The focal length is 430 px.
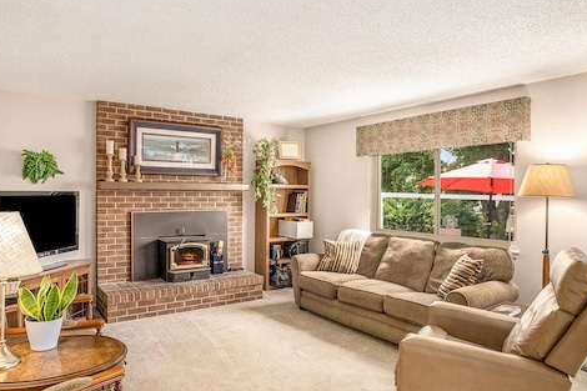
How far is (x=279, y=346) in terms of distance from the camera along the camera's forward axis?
3764 mm

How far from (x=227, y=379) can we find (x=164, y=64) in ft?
8.11

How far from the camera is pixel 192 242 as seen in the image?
5.19 m

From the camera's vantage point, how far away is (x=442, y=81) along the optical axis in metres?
3.89

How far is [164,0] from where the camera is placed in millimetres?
2241

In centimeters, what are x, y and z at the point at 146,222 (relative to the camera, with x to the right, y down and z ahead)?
(-178, 33, 511)

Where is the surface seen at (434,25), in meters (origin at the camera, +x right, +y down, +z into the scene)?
(0.85, -1.03, 2.59)

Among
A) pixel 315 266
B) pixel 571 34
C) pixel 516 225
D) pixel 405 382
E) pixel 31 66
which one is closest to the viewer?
pixel 405 382

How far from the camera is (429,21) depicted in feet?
8.33

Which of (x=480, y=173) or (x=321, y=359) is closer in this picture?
(x=321, y=359)

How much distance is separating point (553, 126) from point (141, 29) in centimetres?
350

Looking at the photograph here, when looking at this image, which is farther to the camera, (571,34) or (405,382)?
(571,34)

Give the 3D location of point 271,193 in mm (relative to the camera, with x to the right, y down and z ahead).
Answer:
(-306, -35, 5857)

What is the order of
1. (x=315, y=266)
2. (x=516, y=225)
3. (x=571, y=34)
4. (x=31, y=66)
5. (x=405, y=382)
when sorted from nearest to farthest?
(x=405, y=382), (x=571, y=34), (x=31, y=66), (x=516, y=225), (x=315, y=266)

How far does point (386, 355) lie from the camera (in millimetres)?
3625

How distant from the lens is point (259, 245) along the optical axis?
237 inches

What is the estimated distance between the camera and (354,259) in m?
4.93

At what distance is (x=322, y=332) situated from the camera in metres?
4.16

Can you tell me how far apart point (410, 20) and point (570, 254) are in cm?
158

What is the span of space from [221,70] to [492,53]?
209 cm

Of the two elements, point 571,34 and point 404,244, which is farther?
point 404,244

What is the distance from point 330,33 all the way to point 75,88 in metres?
2.86

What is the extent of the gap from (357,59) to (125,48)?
5.60ft
